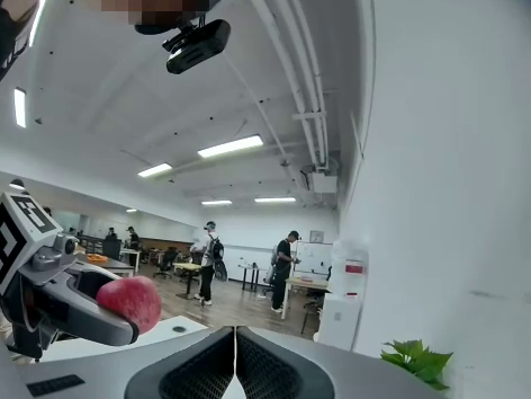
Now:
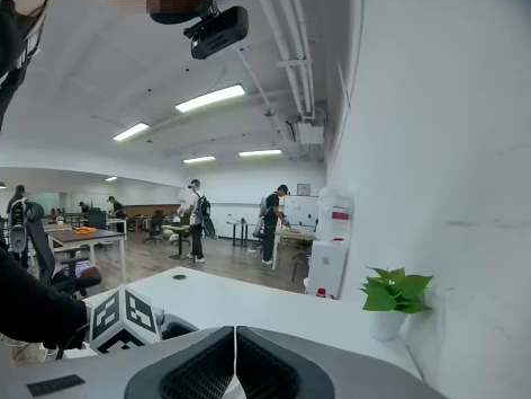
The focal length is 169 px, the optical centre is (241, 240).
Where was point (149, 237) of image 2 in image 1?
[159, 272]
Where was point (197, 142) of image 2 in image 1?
[215, 186]
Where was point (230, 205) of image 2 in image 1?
[242, 248]
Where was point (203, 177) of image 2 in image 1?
[218, 219]
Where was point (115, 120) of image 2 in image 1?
[141, 157]
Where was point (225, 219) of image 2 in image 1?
[237, 262]
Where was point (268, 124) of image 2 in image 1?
[283, 173]
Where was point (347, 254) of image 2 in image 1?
[360, 311]
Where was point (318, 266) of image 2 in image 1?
[330, 323]
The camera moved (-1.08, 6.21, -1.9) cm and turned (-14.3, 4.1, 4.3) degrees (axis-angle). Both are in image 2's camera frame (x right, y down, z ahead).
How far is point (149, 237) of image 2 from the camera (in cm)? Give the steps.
Same point in image 1: (159, 272)
Lens distortion: too large to triangulate
Estimated depth ~ 530.5 cm
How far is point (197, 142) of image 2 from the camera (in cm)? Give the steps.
Same point in image 1: (215, 186)
Lens distortion: too large to triangulate
Estimated depth ~ 481.5 cm
